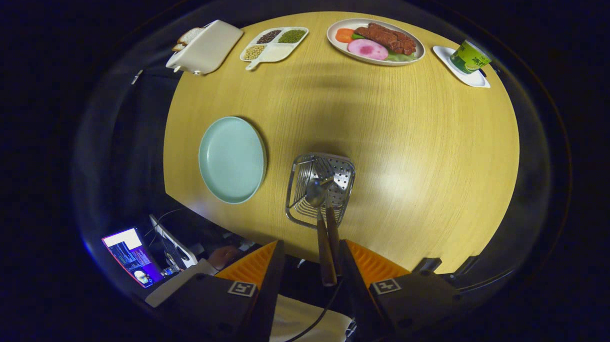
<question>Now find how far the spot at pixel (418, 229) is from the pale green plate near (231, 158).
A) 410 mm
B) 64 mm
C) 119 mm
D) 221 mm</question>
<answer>A)</answer>
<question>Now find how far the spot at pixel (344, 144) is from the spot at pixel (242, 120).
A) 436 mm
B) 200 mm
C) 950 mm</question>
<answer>B)</answer>
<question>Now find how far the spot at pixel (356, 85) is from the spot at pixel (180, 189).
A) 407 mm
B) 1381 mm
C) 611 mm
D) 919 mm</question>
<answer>C)</answer>
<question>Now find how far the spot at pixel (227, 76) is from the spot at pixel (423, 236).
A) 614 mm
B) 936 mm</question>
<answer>A)</answer>
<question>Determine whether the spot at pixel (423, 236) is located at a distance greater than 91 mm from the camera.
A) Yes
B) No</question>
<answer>A)</answer>
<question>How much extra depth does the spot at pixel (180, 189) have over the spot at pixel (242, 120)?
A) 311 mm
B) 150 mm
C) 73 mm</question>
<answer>B)</answer>
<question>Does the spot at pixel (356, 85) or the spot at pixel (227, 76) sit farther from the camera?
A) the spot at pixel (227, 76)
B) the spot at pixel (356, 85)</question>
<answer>A)</answer>
